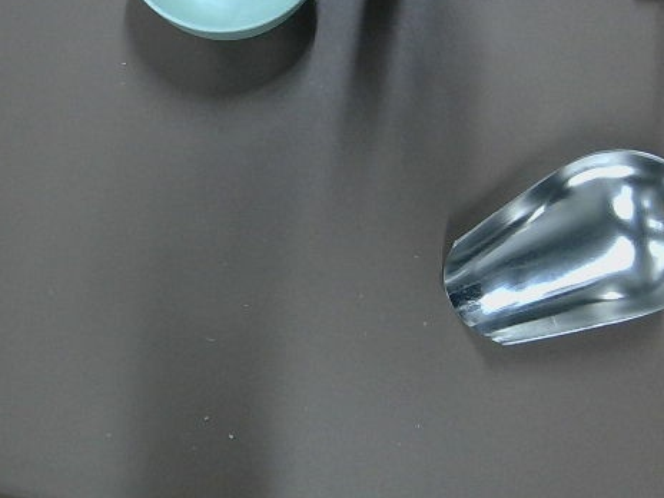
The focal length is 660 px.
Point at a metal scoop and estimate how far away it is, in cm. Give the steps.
Position in the image: (594, 248)
Endpoints: (555, 172), (593, 326)
Size in pixels = sqrt((593 - 555)^2 + (326 - 172)^2) = 159 px
Physical size: about 9.4 cm
Distance = focal length * physical size / size in pixels = 660 * 9.4 / 159 = 39.0 cm
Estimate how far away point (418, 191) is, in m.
0.43
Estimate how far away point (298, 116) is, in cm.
44.9
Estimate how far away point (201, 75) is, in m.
0.46
